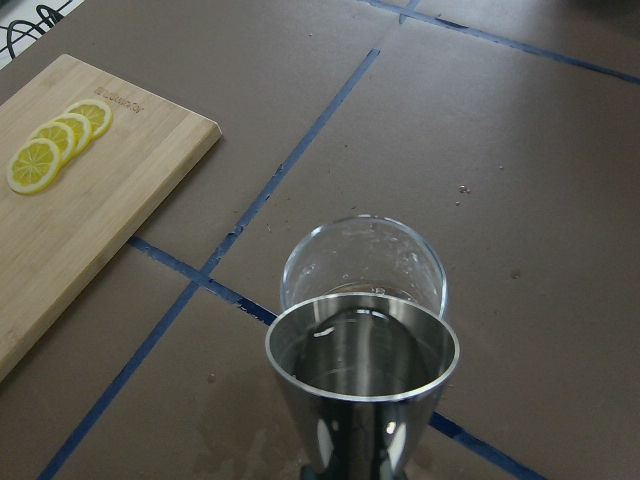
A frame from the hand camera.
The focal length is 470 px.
Range to the point at [272, 285]? A rough figure will do. ~40 cm.
Let me check the distance from the point at [219, 212] to the point at [85, 288]. A rough figure will do. ~13 cm.
Compute the depth of the point at [611, 161] in camera coordinates. A rough figure will do. ~42 cm.
